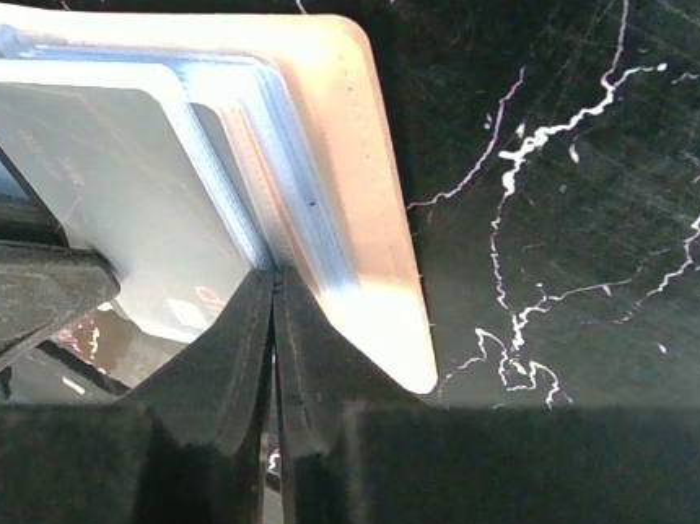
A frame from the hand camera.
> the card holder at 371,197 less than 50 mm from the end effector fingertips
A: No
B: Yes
B
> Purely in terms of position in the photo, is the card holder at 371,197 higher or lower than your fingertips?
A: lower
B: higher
B
